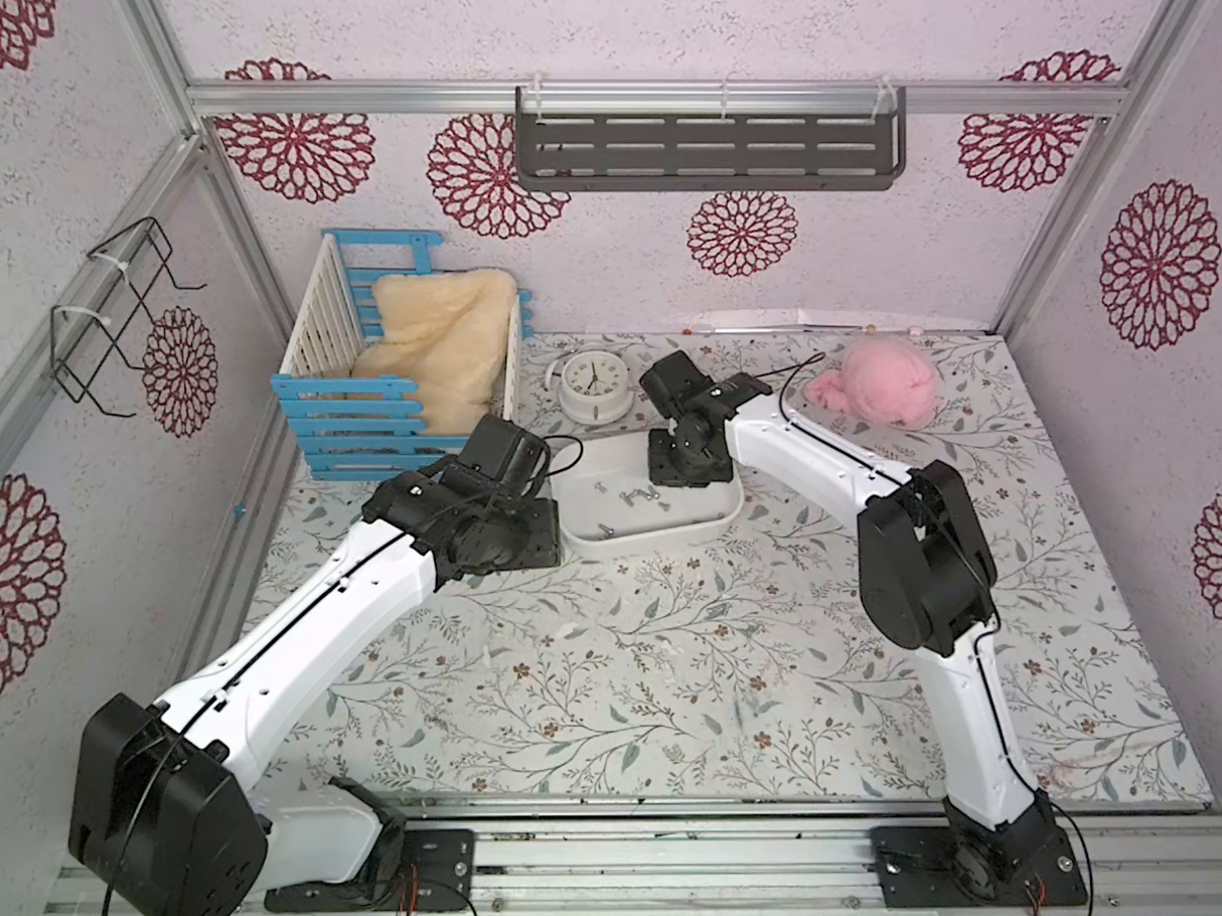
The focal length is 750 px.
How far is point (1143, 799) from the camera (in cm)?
80.5
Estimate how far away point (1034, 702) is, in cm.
86.6
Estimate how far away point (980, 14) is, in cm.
89.3
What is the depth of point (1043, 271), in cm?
114.5
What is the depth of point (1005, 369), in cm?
120.0
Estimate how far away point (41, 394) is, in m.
0.689
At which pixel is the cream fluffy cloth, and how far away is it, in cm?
(448, 332), 111.1 cm
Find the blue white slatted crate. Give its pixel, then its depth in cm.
(352, 430), 112.2 cm
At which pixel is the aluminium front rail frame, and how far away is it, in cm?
(725, 869), 76.7 cm
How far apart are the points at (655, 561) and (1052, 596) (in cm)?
50.4
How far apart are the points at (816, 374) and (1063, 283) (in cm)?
38.7
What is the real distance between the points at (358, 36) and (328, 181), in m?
0.221
